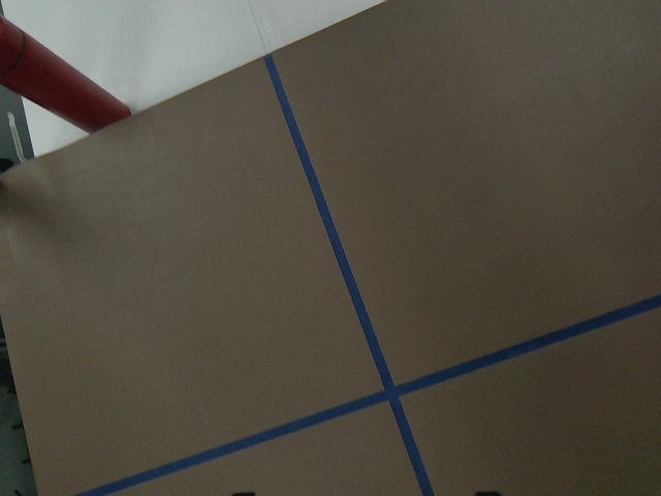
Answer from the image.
**Estimate how far from the lens the spot at 551,267 is. Answer in cm. Just the number.**
40.7

**Estimate how far from the lens the spot at 244,447 is. Answer in cm. Just the number.**
42.3

**Depth estimate for the spot at 597,51, please. Answer in cm. Just the number.**
41.5

**What's the depth to the spot at 254,388? Answer in cm. Just the number.**
42.5

**The spot at 366,250: less than 70 centimeters from camera?**
Yes.

**How much distance lies between the spot at 244,447 and the spot at 597,51, point to point? Answer in cm. Just the number.**
46.3

